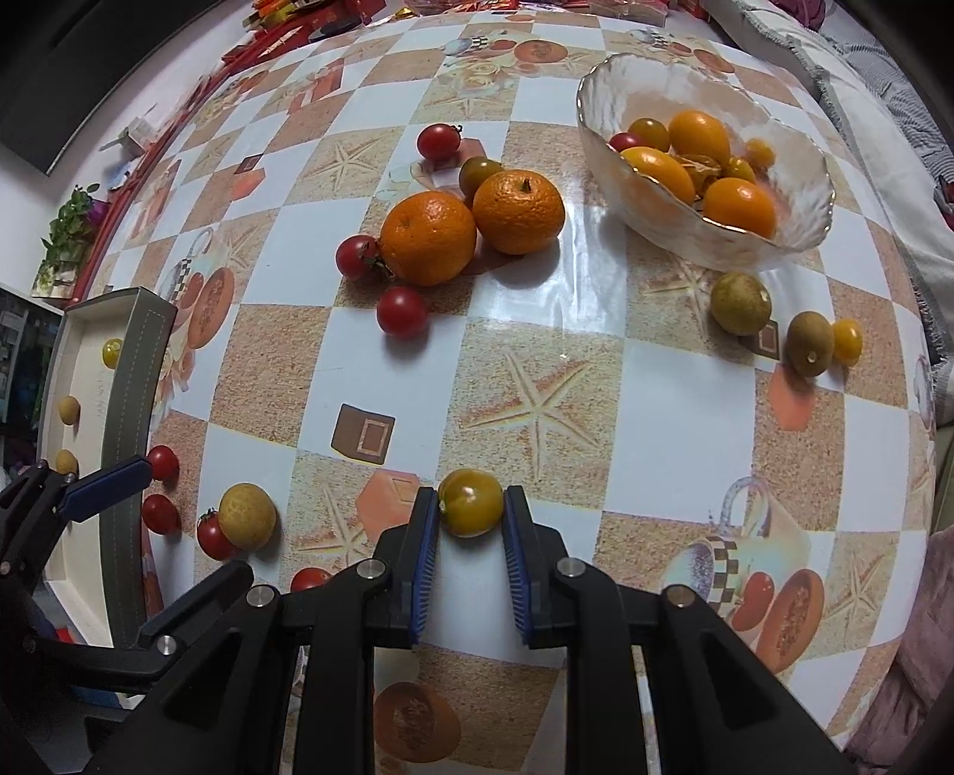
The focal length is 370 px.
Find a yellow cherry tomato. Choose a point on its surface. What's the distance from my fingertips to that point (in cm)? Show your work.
Where the fingertips would meet: pixel (471, 508), depth ≈ 12.9 cm
Yellow cherry tomato: pixel (471, 496), depth ≈ 11.0 cm
Ahead = object depth - fingertip depth = 11.0 - 12.9 = -1.9 cm
Right of the fingertips ≈ 0.0 cm
Down from the fingertips ≈ -0.9 cm
Distance = √(ahead² + right² + down²) = √((-1.9)² + 0.0² + (-0.9)²) = 2.1 cm
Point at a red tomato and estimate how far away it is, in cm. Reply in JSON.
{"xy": [402, 310], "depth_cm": 13.0}
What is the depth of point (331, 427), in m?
0.14
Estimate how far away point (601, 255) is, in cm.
13.8
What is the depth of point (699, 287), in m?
0.13
